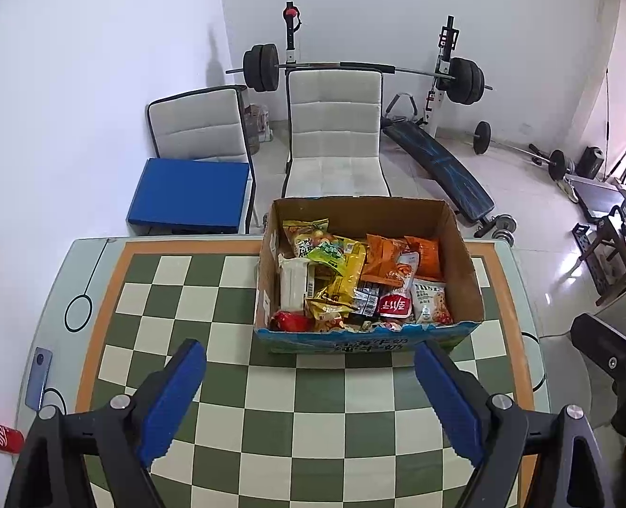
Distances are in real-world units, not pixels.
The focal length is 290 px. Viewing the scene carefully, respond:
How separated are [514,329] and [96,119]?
1257 mm

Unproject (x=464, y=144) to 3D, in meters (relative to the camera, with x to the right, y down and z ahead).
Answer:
(1.320, -0.962, 2.154)

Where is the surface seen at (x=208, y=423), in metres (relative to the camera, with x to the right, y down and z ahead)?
(-0.168, 0.272, 0.388)

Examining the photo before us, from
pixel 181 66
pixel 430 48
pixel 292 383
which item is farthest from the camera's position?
pixel 430 48

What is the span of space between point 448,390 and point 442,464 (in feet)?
1.344

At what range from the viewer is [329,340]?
39.0cm

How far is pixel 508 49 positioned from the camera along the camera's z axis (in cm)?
142.6

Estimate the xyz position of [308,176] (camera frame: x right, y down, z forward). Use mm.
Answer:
(-20, -328, 1196)

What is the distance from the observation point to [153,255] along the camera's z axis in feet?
1.942

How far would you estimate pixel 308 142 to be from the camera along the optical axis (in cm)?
122.2

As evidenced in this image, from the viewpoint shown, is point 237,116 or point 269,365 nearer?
point 269,365

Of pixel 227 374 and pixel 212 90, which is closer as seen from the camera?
pixel 227 374

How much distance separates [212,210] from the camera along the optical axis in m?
0.978

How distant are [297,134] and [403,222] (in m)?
0.826

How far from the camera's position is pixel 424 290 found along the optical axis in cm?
48.0

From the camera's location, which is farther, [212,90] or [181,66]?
[181,66]

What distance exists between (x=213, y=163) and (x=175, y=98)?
1.040 ft

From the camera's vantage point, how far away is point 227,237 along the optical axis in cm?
61.4

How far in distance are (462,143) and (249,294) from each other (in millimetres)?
2392

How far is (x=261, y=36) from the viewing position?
1617 millimetres

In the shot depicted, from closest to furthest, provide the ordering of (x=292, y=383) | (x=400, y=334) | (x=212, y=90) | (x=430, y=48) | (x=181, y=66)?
(x=400, y=334) → (x=292, y=383) → (x=212, y=90) → (x=181, y=66) → (x=430, y=48)

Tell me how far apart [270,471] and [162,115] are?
1.206 meters

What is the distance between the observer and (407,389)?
1.368 ft
